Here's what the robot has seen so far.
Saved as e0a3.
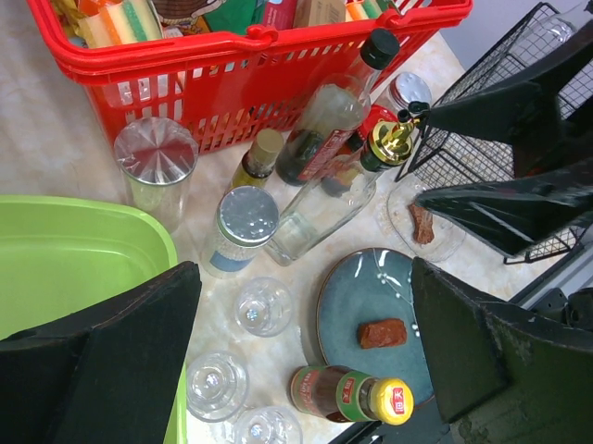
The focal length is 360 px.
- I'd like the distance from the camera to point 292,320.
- 46.2 cm
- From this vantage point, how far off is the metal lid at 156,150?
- 31.4 cm
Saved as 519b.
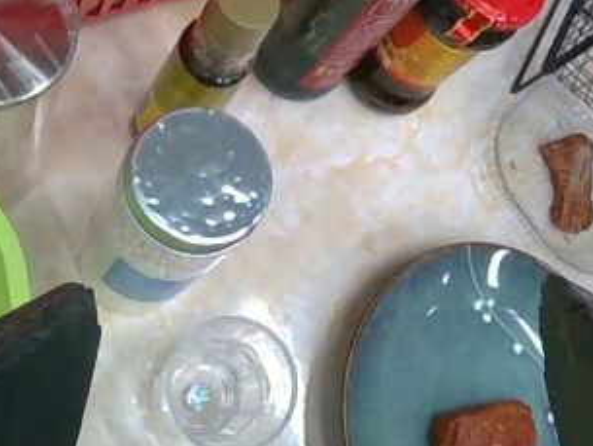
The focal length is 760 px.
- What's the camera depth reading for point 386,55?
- 46.6 cm
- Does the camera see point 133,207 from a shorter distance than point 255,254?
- yep
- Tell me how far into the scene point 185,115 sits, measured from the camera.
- 29.6 cm
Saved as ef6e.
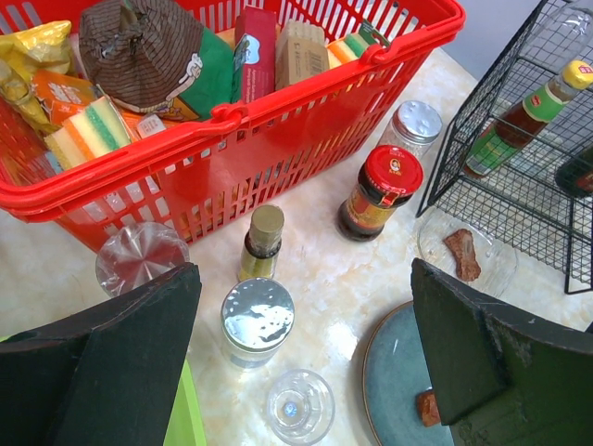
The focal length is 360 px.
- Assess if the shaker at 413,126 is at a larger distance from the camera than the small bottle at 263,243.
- yep
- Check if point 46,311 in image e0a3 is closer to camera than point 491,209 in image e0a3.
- nope
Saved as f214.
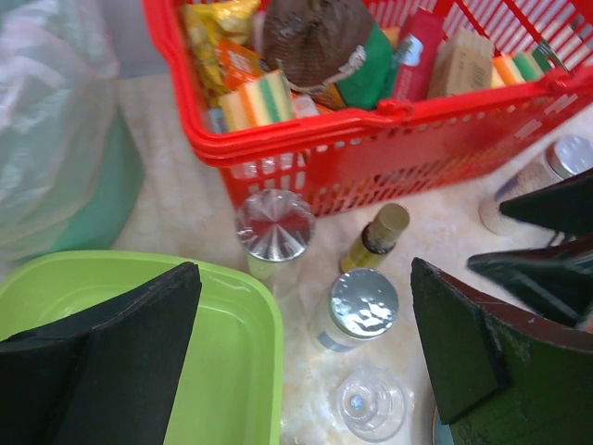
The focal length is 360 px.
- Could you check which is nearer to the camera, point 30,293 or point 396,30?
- point 30,293
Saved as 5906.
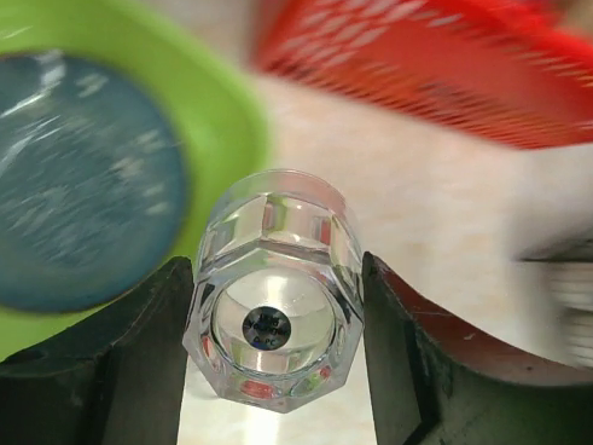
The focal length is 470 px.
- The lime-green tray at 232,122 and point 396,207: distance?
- 21.4 cm
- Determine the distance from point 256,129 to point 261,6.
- 15.3 cm
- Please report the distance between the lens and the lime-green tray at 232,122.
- 39.6 cm
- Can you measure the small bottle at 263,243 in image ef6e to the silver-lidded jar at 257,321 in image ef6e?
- 7.8 cm
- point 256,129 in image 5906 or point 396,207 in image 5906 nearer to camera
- point 256,129 in image 5906
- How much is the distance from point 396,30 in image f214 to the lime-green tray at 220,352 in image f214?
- 48.3 cm
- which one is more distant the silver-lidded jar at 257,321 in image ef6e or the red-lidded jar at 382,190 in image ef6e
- the red-lidded jar
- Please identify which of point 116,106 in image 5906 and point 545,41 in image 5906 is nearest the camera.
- point 545,41 in image 5906
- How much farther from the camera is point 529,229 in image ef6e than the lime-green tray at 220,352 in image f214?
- 16.3 cm
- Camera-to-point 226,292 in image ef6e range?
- 43.5 cm
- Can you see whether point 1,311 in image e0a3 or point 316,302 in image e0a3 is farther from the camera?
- point 316,302 in image e0a3
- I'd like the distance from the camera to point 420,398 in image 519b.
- 45.6 cm
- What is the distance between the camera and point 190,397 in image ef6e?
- 30.5 cm
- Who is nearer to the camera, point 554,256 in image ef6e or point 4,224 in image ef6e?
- point 4,224 in image ef6e
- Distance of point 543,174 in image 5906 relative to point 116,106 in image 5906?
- 51.7 cm
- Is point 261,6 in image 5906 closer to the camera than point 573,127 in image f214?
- yep
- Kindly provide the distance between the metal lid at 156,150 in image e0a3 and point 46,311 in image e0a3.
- 21.5 cm
